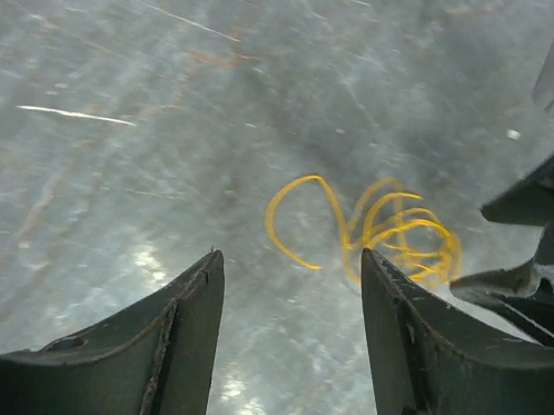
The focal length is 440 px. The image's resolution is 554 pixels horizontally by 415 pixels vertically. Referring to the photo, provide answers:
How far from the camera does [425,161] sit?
12.30 inches

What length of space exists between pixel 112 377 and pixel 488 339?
0.06 m

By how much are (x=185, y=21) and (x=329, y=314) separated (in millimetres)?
222

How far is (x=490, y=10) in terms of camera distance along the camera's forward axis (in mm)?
317

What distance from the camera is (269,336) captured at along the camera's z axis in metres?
0.30

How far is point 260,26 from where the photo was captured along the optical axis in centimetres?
29.6

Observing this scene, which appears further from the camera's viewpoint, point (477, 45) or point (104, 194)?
point (477, 45)

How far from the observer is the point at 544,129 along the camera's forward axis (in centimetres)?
32.4

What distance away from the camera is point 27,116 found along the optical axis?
0.28m

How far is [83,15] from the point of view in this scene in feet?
0.93

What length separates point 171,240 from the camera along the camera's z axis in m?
0.29

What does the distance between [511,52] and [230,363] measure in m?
0.31

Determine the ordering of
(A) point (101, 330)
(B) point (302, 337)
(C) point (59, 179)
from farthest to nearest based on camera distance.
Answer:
1. (B) point (302, 337)
2. (C) point (59, 179)
3. (A) point (101, 330)

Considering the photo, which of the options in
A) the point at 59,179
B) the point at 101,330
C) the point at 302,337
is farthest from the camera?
the point at 302,337

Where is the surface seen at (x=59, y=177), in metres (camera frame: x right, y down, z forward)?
(-0.138, -0.019, 0.282)

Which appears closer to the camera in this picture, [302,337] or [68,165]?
[68,165]

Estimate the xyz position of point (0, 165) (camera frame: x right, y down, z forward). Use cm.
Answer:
(-17.2, -2.6, 27.8)

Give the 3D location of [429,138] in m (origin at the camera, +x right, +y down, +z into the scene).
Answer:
(0.112, -0.050, 0.313)

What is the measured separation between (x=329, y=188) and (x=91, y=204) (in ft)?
0.52

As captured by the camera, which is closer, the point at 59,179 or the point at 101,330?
the point at 101,330

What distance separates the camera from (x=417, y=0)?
1.016 feet

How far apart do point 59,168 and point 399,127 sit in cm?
23.1
